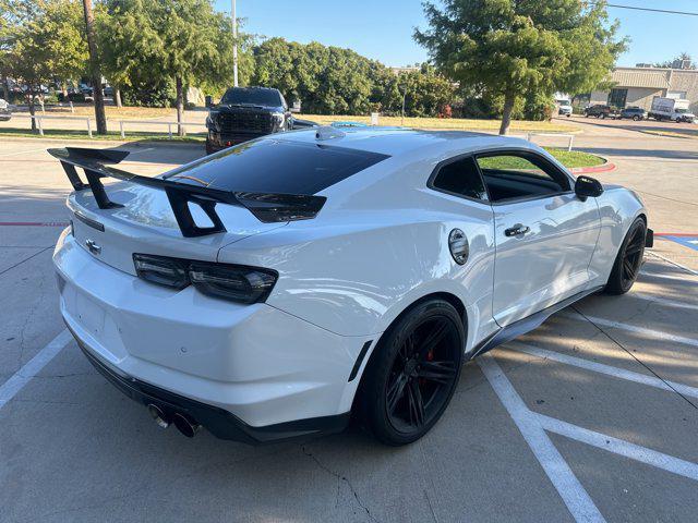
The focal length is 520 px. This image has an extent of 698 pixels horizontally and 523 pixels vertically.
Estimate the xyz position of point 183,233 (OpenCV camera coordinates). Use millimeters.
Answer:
(-656, -110, 2059)

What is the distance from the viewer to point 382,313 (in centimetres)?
231

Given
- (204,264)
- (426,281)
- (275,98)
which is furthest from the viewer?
(275,98)

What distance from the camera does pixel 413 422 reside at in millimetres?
2752

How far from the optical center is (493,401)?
3.21 m

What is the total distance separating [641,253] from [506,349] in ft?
7.15

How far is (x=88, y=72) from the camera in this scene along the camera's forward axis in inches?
790

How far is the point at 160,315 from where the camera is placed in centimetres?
204

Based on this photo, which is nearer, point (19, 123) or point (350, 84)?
point (19, 123)

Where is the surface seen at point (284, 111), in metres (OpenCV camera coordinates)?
(-1.67, -3.87, 13.38)

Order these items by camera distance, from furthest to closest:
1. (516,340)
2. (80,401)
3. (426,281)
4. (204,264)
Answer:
1. (516,340)
2. (80,401)
3. (426,281)
4. (204,264)

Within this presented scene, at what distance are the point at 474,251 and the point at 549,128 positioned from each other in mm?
39980

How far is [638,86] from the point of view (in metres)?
77.4

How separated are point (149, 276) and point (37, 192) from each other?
8473mm

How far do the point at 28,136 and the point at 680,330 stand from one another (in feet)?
68.7

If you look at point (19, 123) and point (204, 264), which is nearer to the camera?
point (204, 264)

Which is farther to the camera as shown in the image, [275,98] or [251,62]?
[251,62]

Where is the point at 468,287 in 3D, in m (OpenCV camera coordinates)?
(0.65, 0.14, 2.84)

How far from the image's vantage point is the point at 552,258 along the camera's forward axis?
360 centimetres

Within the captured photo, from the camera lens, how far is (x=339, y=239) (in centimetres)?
222

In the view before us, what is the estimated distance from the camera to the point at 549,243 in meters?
3.51

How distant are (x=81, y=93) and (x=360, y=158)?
59252 millimetres

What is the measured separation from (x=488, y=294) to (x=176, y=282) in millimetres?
1799
